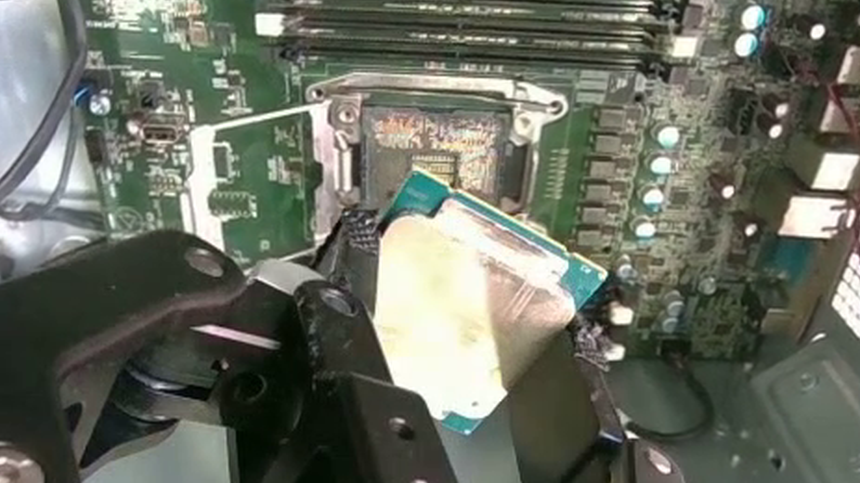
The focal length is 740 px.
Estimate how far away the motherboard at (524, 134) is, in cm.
29.1
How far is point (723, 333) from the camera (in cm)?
35.0
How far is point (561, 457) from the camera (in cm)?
13.2
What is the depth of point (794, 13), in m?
0.267
